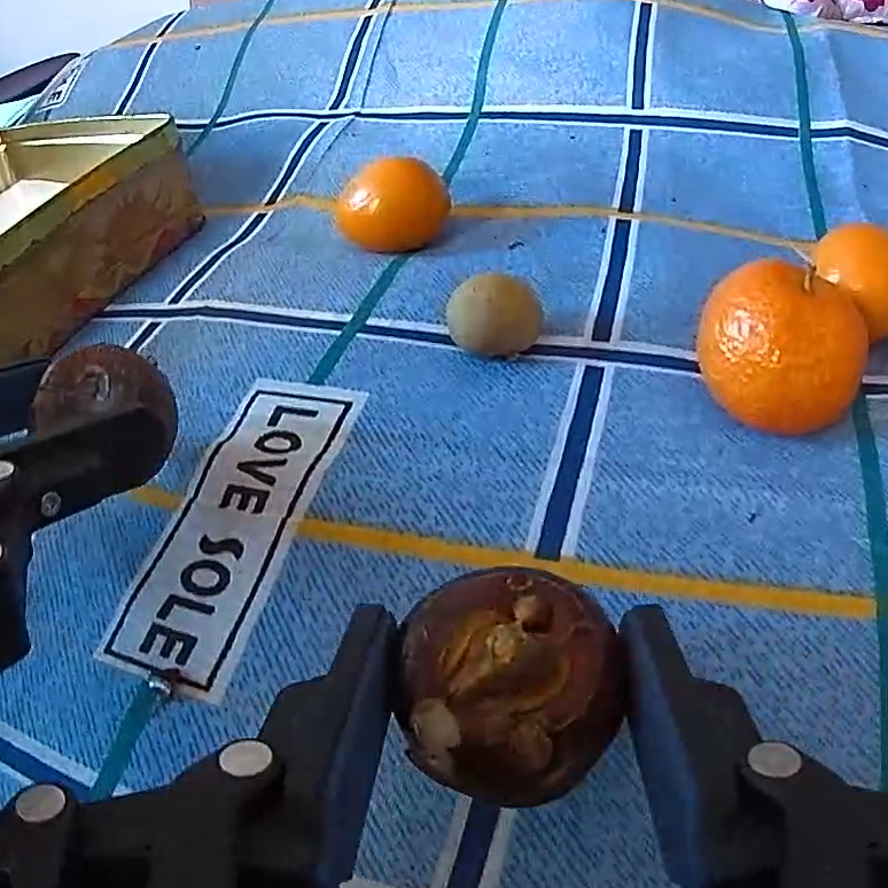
Input: Counting sideways only, which of the similar dark fruit seen at (509, 706) or the orange seen at (784, 343) sits farther from the right side of the frame?
[A] the orange
[B] the similar dark fruit
Output: B
Input: To stop the orange seen at (784, 343) from being pushed sideways into the small tan fruit seen at (491, 318), which side of the orange seen at (784, 343) should a stopper go on, left or right, as the camera sees it?
[A] right
[B] left
Output: B
Input: Towing the similar dark fruit seen at (509, 706) and the small tan fruit seen at (491, 318) away from the lens together, is the similar dark fruit seen at (509, 706) the trailing one?
[A] no
[B] yes
Output: B
Input: Using screen coordinates where y increases downward, is the dy needed to move a cursor from the orange seen at (784, 343) to the similar dark fruit seen at (509, 706) negative or positive?
[A] positive
[B] negative
Output: A
Input: If the image were displayed upside down on a monitor, which of the small tan fruit seen at (491, 318) or the similar dark fruit seen at (509, 706) would a viewer see further up the screen?
[A] the similar dark fruit
[B] the small tan fruit
Output: A
Input: To touch the small tan fruit seen at (491, 318), would the camera have to travel farther than the similar dark fruit seen at (509, 706) is from it?
[A] no
[B] yes
Output: B
